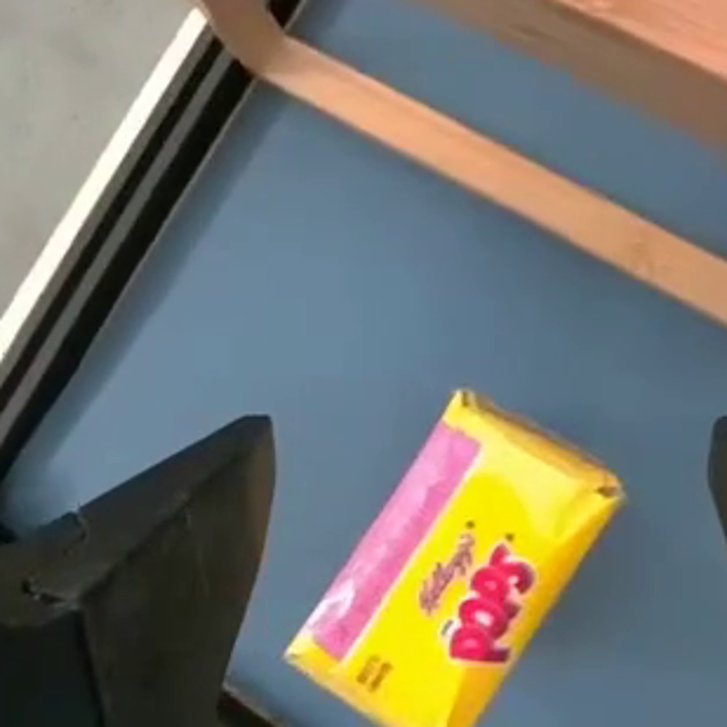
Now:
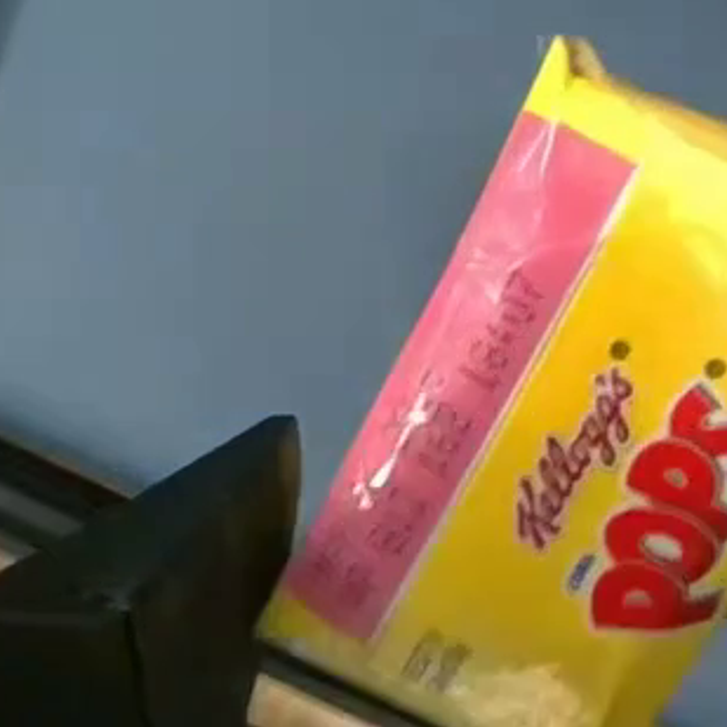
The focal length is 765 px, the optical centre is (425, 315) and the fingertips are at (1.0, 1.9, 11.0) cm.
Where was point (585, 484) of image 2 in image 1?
[451, 585]
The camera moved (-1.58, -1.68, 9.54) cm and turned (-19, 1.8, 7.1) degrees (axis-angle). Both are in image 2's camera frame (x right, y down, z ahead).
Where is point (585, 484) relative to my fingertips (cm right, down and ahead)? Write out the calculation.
Same point in image 1: (451, 585)
Lens distortion: small
With the camera's turn undone = (451, 585) rotated by (19, -1.8, -7.1) degrees = (442, 318)
Disparity in y = 318 - 484 = -166 px
Pixels from centre = 318 - 315 = 3 px
Depth = (focal length * move down - pixels from centre * move ahead) / disparity = (765 * (-1.68) - 3 * 9.54) / (-166) = (-1285.2 - 28.62) / (-166) = -1313.82 / (-166) = 7.9 cm
Right of the camera = (x - centre x) * depth / focal length = (585 - 425) * 7.9 / 765 = 1.7 cm
Down from the camera = (y - centre y) * depth / focal length = (484 - 315) * 7.9 / 765 = 1.7 cm
From the fingertips = (right, down, depth) - fingertips = (1.7, 1.7, 7.9) - (1.0, 1.9, 11.0) = (0.7, -0.2, -3.1) cm
Would closing now pinch that exact spot? maybe
